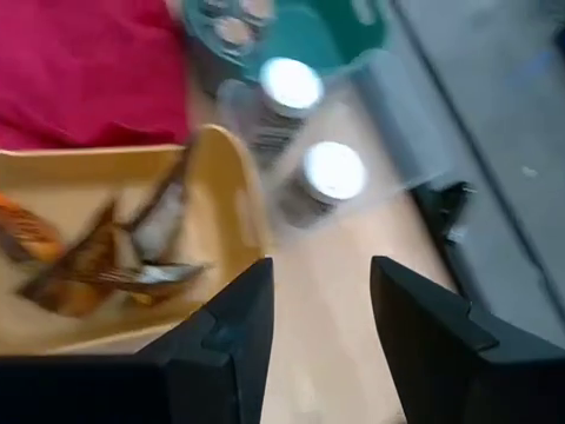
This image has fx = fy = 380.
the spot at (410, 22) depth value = 198.9 centimetres
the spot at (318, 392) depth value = 34.0 centimetres
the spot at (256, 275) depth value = 9.1 centimetres
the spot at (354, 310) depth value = 37.7 centimetres
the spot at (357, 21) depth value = 43.9 centimetres
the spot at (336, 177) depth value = 28.2 centimetres
